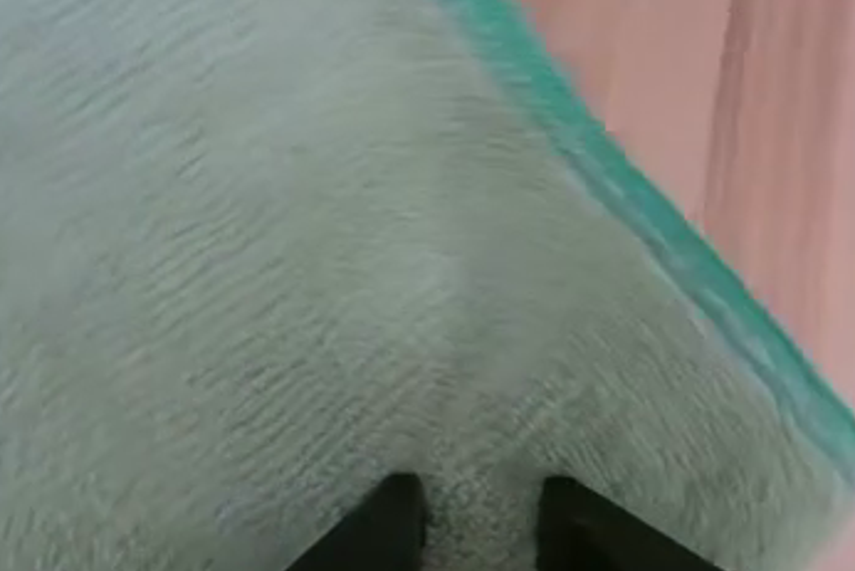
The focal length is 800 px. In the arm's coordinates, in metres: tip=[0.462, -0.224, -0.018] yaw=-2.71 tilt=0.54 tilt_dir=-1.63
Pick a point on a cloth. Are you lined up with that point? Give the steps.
Cloth: pixel (478, 515)
Spot straight below the gripper: (468, 526)
Gap right in the picture ≈ -0.005 m
Gap up in the picture ≈ 0.002 m
Picture right, in the arm's axes = (cos(yaw), sin(yaw)) = (cos(-2.71), sin(-2.71)) = (-0.908, -0.418)
Picture up, in the arm's axes = (-sin(yaw), cos(yaw)) = (0.418, -0.908)
Move = gap right · picture right + gap up · picture up = -0.005 · (-0.908, -0.418) + 0.002 · (0.418, -0.908) = (0.005, 0.000) m
Target = tip + move = (0.462, -0.224) + (0.005, 0.000) = (0.467, -0.224) m
Distance to move = √(0.005² + 0.000²) = 0.005 m
Lined up (within 0.02 m)? 0.005 < 0.02, so yes
